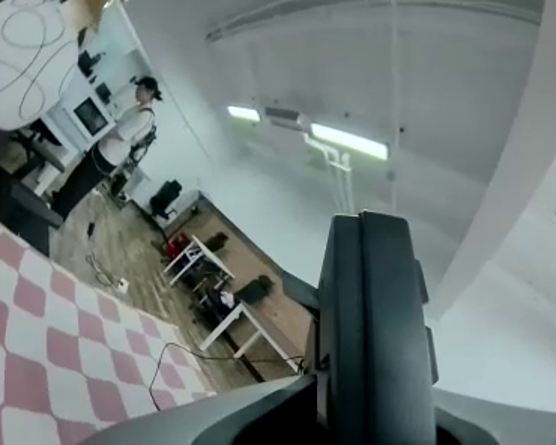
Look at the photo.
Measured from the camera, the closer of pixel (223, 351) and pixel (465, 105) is pixel (465, 105).
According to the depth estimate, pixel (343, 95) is 3.0 m from the camera.
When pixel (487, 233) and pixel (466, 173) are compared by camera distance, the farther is pixel (466, 173).
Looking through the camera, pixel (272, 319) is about 3.3 m away.
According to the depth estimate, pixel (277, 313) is 3.3 m from the camera.
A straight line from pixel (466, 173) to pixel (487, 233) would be 1.5 m long.
